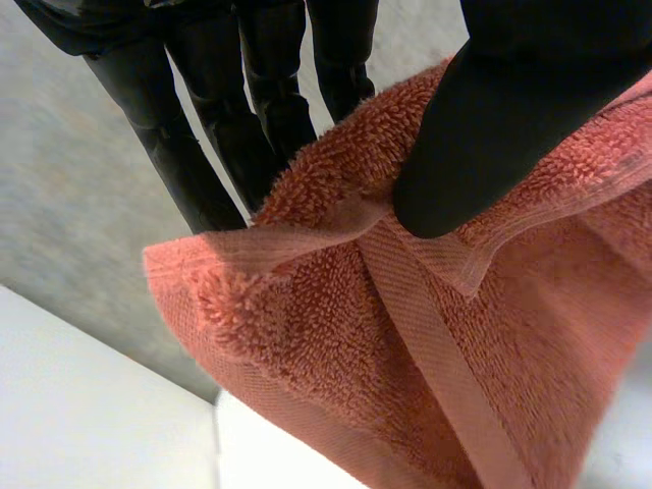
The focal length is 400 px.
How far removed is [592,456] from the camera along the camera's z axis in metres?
0.231

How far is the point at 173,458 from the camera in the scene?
509 mm

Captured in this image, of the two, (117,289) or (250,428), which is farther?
(117,289)

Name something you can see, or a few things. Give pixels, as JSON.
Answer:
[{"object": "towel", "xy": [408, 357]}]

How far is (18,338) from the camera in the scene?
52.2cm

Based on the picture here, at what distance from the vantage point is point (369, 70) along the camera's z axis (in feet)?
2.405

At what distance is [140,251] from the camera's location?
655mm

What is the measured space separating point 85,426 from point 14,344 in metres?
0.150

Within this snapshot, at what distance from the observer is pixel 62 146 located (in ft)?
1.955

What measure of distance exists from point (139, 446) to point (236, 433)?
0.134 m

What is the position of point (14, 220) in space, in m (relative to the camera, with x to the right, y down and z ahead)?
(-0.466, -0.041, 0.591)

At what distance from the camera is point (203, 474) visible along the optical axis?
1.682ft

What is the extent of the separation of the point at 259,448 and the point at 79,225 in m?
0.433

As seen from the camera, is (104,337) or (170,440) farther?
(104,337)

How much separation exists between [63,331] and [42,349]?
7.2 centimetres

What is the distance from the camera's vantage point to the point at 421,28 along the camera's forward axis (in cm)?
75.2

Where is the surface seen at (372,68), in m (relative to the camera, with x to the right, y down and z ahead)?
(0.083, -0.330, 0.734)
